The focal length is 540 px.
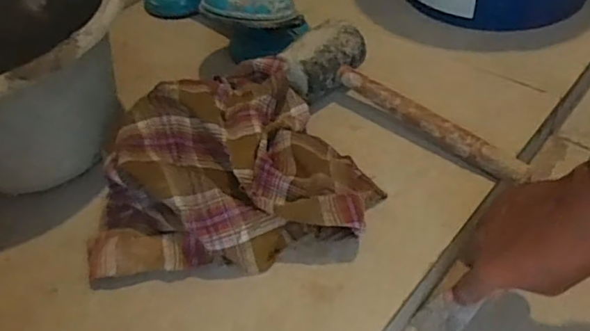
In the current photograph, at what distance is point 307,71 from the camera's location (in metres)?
0.588

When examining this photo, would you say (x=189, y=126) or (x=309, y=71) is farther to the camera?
(x=309, y=71)

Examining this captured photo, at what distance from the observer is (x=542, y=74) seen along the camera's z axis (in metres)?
0.637

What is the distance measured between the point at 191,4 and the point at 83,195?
0.370 metres

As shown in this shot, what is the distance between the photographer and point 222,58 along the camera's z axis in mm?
718

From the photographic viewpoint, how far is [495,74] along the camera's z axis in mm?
650

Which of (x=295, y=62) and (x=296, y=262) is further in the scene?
(x=295, y=62)

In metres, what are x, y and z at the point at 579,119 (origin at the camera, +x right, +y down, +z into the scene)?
(0.345, -0.055, 0.657)

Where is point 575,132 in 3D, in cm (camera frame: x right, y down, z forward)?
(33.2, -3.9, 64.3)

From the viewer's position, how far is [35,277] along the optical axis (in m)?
0.486

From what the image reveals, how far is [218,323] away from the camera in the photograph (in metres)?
0.439

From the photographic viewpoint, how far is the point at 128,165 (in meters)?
0.438

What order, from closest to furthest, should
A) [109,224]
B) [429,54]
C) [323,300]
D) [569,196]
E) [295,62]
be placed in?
[569,196], [323,300], [109,224], [295,62], [429,54]

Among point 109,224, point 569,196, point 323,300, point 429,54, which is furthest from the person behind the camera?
point 429,54

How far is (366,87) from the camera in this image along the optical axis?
598 millimetres

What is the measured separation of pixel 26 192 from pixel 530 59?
23.18 inches

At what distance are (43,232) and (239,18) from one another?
0.301 metres

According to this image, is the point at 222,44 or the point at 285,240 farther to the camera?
the point at 222,44

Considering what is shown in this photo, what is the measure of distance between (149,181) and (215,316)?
123mm

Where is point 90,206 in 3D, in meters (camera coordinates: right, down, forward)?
(-0.203, 0.041, 0.540)

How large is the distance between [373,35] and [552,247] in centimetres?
42.2

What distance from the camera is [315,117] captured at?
24.17 inches

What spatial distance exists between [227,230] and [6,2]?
376 mm
